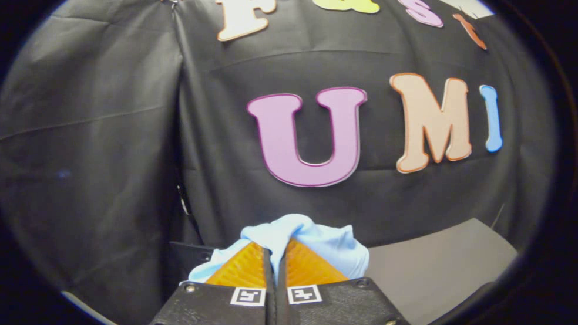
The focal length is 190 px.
Looking through the camera, the spot at (295,247) is about 11.4 cm away.
Looking through the camera, the spot at (385,165) is about 49.0 cm away.
Looking through the camera, the spot at (336,30) is about 42.0 cm away.
Looking through the camera, the spot at (305,191) is about 54.3 cm away.
